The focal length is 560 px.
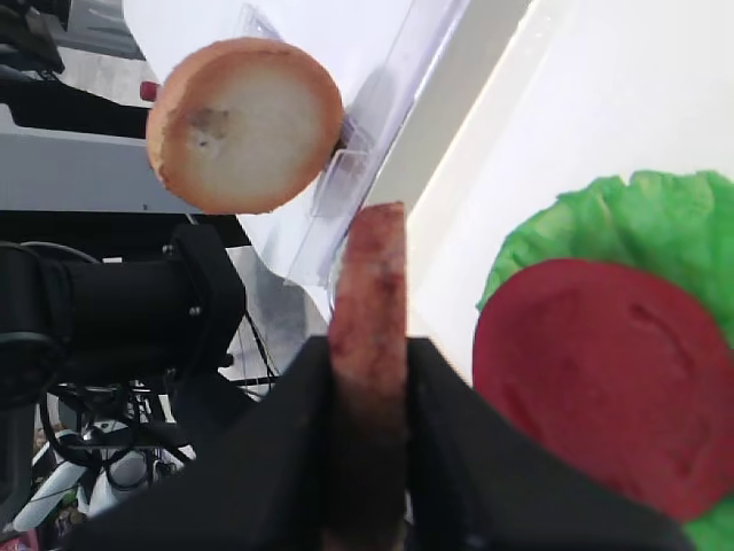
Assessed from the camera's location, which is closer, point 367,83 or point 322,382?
point 322,382

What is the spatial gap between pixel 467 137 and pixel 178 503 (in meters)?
0.21

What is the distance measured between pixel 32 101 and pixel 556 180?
37.75 inches

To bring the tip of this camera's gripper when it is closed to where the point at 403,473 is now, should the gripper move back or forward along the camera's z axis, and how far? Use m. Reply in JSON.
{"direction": "back", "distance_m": 0.030}

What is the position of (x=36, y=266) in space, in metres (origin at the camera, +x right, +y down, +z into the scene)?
(-0.225, 0.006, 0.380)

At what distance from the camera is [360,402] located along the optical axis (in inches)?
3.71

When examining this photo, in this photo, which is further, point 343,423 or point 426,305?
point 426,305

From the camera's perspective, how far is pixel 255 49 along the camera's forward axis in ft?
0.80

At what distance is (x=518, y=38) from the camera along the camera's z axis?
0.723ft

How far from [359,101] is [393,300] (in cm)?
21.6

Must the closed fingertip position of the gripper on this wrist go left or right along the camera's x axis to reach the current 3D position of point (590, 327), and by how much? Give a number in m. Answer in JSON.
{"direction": "right", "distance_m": 0.065}

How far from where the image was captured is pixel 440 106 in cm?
23.4

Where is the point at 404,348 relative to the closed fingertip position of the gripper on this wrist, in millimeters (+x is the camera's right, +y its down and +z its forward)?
(6, -9, -24)

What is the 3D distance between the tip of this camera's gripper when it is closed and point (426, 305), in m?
0.14

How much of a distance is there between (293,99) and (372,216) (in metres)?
0.16

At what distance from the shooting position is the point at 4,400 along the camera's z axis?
360 millimetres

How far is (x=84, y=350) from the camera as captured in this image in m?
0.40

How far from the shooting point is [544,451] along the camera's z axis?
2.96 inches

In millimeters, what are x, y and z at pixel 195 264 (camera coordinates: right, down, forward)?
(-137, 5, 441)

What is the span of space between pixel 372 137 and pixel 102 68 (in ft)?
12.75

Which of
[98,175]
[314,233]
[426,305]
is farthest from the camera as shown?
[98,175]

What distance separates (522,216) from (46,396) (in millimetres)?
366

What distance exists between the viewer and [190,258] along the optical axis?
1.459 feet

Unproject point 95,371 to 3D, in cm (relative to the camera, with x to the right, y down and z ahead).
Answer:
(-20.1, 8.3, 41.2)

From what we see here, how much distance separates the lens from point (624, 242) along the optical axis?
16.8cm

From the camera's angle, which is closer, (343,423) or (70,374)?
(343,423)

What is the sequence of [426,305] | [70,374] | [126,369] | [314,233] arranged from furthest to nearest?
[126,369]
[70,374]
[314,233]
[426,305]
